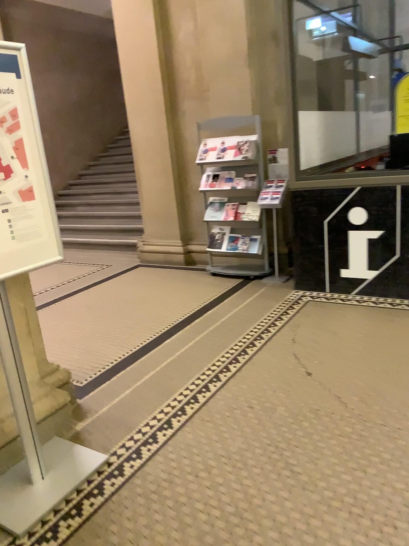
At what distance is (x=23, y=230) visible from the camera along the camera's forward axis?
179cm

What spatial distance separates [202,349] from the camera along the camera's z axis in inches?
124

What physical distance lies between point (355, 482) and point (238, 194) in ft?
10.2

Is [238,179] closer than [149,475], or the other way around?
[149,475]

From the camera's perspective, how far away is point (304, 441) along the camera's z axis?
2.09m

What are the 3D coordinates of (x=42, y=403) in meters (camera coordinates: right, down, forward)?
(-0.78, 0.66, 2.19)

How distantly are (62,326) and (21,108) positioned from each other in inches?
94.3

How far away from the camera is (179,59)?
4.97m

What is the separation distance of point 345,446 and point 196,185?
346 cm

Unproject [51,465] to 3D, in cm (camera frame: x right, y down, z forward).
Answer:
(-69, 90, 205)

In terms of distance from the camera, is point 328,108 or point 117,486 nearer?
point 117,486

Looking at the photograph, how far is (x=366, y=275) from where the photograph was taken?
148 inches

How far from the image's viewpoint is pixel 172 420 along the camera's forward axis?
2.37 meters

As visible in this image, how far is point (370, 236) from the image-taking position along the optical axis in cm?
364

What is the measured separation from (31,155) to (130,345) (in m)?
1.86

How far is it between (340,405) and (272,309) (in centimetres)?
147

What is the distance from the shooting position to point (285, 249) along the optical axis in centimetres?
452

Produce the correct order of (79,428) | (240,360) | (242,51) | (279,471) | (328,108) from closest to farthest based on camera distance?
(279,471)
(79,428)
(240,360)
(242,51)
(328,108)

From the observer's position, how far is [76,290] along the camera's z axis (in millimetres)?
4844

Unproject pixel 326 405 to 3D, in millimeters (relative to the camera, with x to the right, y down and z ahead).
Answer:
(639, 720, 2354)

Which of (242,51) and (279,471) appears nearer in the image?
(279,471)

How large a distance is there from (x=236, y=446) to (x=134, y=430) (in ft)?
1.77

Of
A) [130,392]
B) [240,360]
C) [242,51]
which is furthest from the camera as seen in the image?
[242,51]
